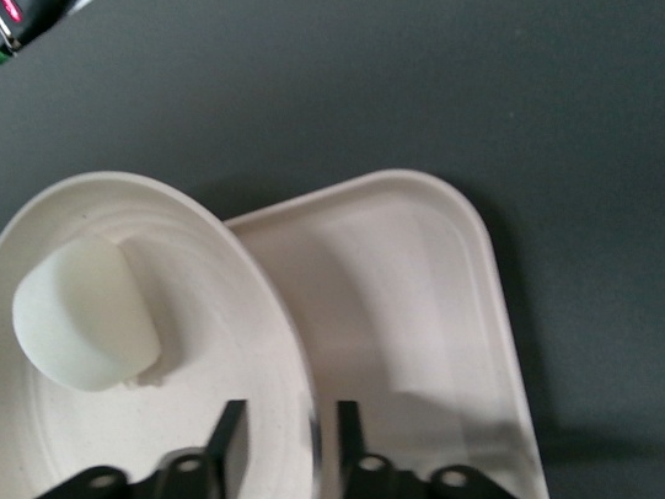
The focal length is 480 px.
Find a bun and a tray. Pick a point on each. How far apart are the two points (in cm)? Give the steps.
Bun: at (84, 316), depth ≈ 17.8 cm
Tray: at (407, 326), depth ≈ 17.7 cm
Offset across the image ≈ 12.1 cm
Depth offset = 17.8 - 17.7 = 0.1 cm
Total distance = √(offset across the image² + depth offset²) = √(12.1² + 0.1²) = 12.1 cm
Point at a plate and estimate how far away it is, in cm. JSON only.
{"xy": [63, 450], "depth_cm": 24.2}
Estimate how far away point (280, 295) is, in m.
0.20
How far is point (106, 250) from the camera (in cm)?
19.3
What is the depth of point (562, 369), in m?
0.16
